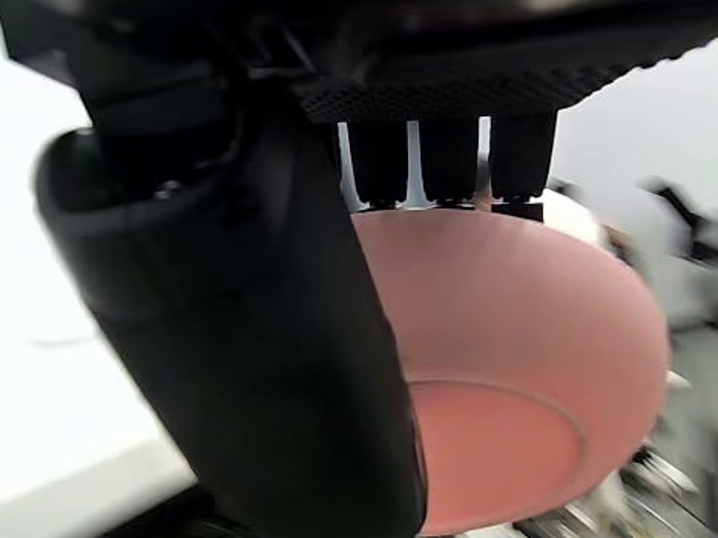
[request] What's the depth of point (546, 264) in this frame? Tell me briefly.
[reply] Close to 10.1 centimetres.
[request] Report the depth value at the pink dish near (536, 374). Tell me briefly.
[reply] It's 10.8 centimetres away.
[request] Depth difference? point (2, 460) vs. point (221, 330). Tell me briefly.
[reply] By about 22.4 centimetres.
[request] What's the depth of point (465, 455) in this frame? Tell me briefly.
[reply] Somewhere near 13.4 centimetres.
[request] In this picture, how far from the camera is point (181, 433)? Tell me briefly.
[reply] It's about 7.1 centimetres away.
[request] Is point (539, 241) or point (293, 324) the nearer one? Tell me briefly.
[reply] Pretty sure it's point (293, 324).
